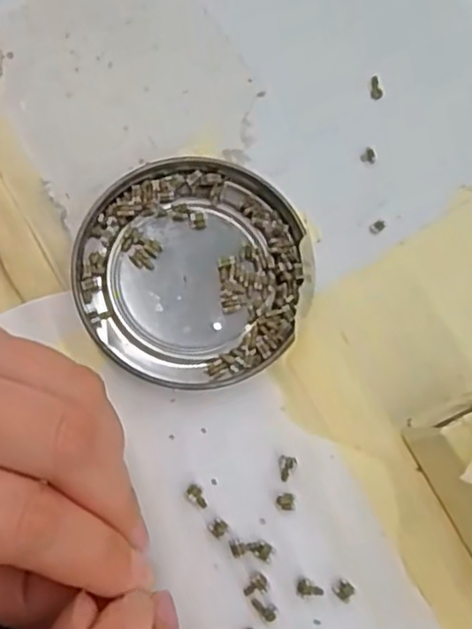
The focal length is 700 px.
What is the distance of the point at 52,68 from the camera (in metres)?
0.259

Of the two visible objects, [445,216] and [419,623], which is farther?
[445,216]

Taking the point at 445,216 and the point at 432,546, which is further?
the point at 445,216

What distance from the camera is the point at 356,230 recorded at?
0.257 meters

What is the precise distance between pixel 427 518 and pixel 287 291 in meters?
0.086

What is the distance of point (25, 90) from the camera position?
25.6cm

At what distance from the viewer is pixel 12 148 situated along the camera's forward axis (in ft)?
0.812

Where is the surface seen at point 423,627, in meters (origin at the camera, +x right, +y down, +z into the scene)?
(0.057, 0.097, 0.227)

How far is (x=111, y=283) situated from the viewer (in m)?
0.241

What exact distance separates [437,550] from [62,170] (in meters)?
0.181

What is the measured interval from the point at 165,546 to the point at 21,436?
0.093 meters

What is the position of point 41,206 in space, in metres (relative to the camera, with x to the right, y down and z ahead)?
(-0.070, -0.039, 0.245)

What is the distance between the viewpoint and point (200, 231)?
0.250 meters

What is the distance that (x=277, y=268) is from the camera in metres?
0.246

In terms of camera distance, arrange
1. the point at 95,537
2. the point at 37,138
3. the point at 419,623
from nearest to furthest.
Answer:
the point at 95,537, the point at 419,623, the point at 37,138

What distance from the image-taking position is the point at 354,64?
0.890ft

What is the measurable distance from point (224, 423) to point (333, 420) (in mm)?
37

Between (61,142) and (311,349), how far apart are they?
11.7cm

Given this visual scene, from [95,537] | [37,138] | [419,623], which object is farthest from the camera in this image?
[37,138]

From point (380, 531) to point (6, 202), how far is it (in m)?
0.167

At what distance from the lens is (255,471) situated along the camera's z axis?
233mm

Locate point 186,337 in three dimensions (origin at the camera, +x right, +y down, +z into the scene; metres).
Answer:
(-0.018, 0.008, 0.240)

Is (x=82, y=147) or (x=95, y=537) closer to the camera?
(x=95, y=537)
